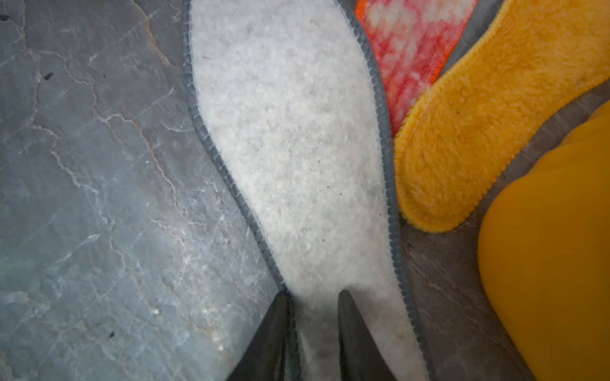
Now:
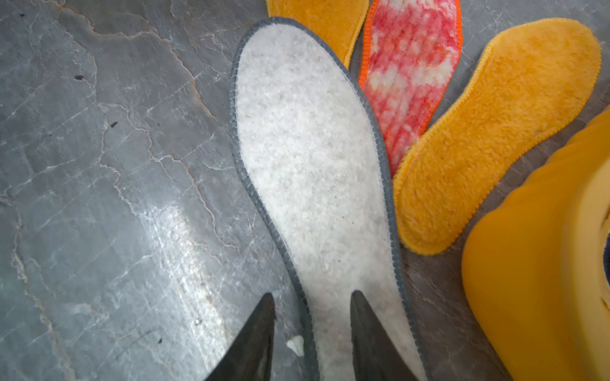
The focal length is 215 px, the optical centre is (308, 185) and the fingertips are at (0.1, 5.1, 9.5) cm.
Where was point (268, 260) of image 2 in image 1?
[241, 240]
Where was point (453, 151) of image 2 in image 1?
[472, 104]
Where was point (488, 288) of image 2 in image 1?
[511, 272]
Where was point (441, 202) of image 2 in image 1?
[454, 168]
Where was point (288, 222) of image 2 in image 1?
[259, 194]
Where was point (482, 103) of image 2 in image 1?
[512, 43]
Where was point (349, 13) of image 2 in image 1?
out of view
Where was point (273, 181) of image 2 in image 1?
[239, 142]
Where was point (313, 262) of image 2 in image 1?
[291, 242]
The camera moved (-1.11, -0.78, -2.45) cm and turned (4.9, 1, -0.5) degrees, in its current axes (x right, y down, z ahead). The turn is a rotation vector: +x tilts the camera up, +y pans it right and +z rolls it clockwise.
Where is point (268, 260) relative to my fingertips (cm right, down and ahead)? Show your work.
Same point in image 1: (241, 240)
Lens distortion: small
Without the rotation = (241, 240) rotated by (-4.9, -1, 0.5) degrees = (234, 260)
Parallax in x = 234 - 268 = -34 px
Pixels from centre = 234 - 308 = -74 px
Depth = (focal length * move right - pixels from centre * move ahead) / parallax = (215 * (-1.11) - (-74) * (-2.45)) / (-34) = (-238.65 - 181.3) / (-34) = -419.95 / (-34) = 12.4 cm
Right of the camera: about -2.4 cm
Down from the camera: about 4.1 cm
From the fingertips = (right, down, depth) - fingertips = (-2.4, 4.1, 12.4) - (0.1, 5.1, 9.5) = (-2.5, -1.0, 2.9) cm
Between the fingers? no
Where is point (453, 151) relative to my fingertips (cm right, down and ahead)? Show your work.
Same point in image 1: (472, 104)
Lens distortion: small
Without the rotation = (472, 104) rotated by (-4.9, -1, 0.5) degrees = (462, 127)
Parallax in y = 127 - 151 = -24 px
Pixels from centre = 127 - 185 = -58 px
Depth = (focal length * move down - pixels from centre * move ahead) / parallax = (215 * (-0.78) - (-58) * (-2.45)) / (-24) = (-167.7 - 142.1) / (-24) = -309.8 / (-24) = 12.9 cm
Right of the camera: about 8.6 cm
Down from the camera: about -1.9 cm
From the fingertips = (right, down, depth) - fingertips = (8.6, -1.9, 12.9) - (0.1, 5.1, 9.5) = (8.5, -7.0, 3.4) cm
Between the fingers? no
